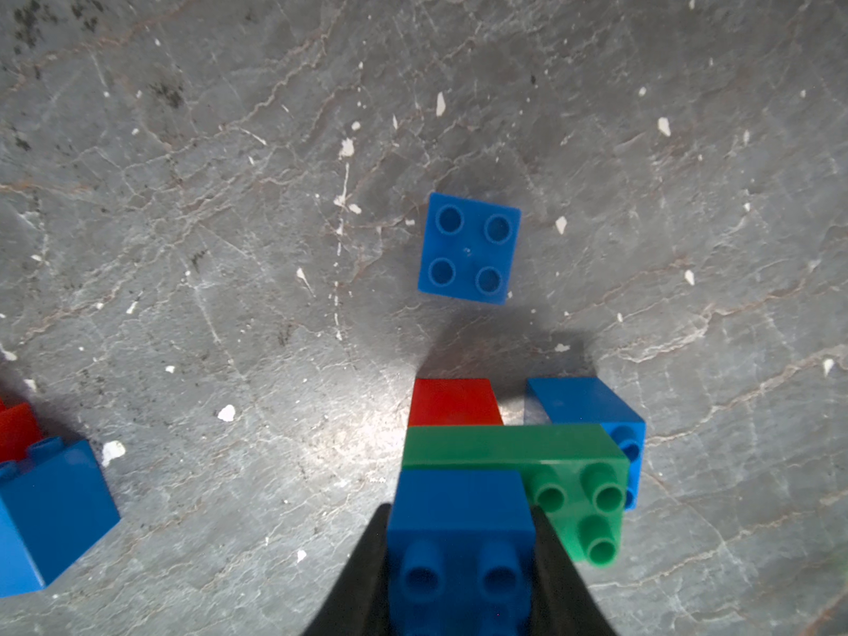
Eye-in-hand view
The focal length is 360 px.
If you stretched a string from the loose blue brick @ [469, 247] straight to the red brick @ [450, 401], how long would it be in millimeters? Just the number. 52
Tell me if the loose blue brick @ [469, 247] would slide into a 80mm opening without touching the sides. Yes
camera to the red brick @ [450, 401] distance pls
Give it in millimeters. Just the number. 130
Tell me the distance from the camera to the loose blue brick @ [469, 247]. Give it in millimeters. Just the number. 122
